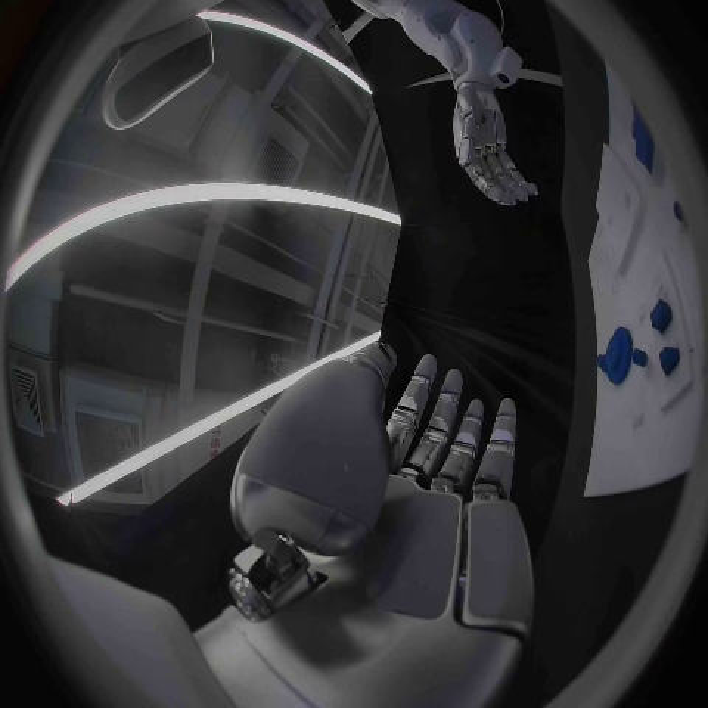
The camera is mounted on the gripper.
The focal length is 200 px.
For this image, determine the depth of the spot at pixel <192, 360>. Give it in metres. approximately 1.526 metres
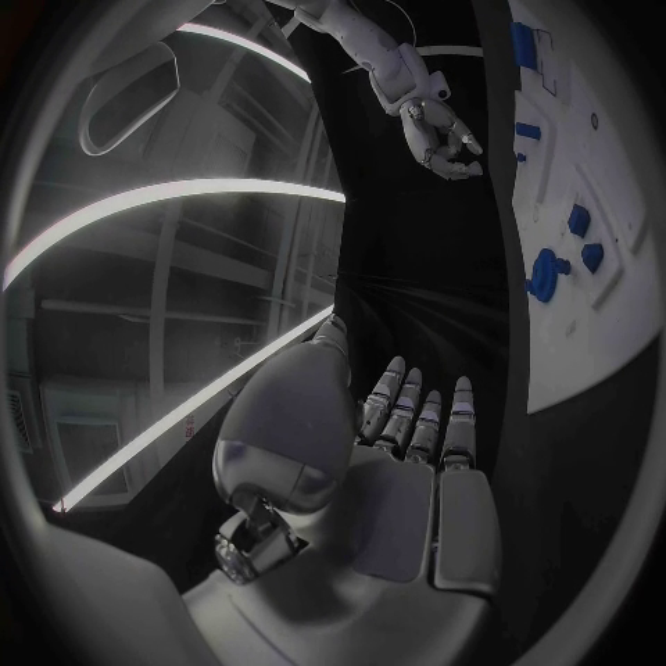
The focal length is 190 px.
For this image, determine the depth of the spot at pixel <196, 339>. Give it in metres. approximately 1.897 metres
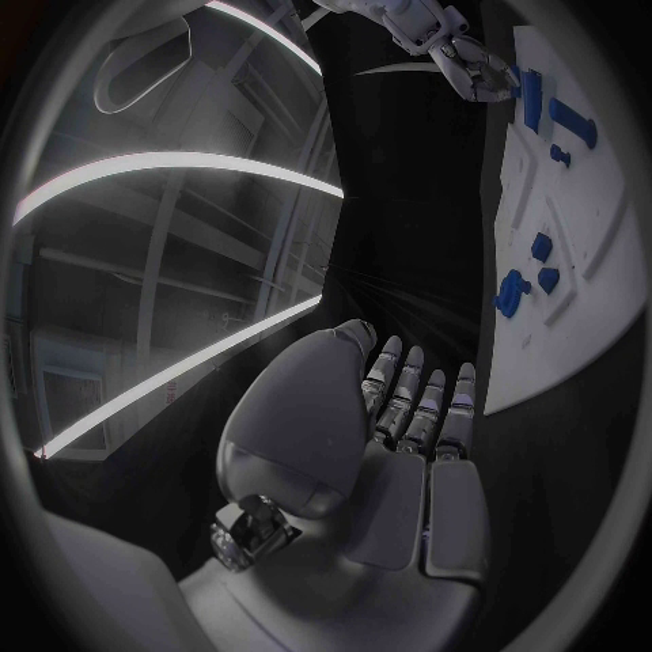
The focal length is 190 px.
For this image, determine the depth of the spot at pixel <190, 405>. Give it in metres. approximately 0.665 metres
